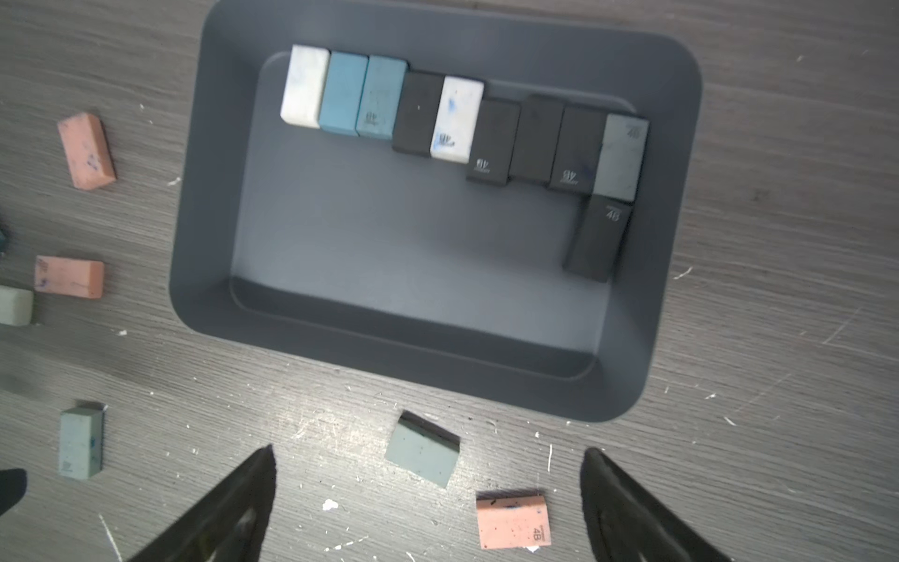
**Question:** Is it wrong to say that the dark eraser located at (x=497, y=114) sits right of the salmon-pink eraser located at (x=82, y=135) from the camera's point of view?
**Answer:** no

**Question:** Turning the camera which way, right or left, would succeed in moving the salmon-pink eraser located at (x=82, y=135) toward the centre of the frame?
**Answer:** left

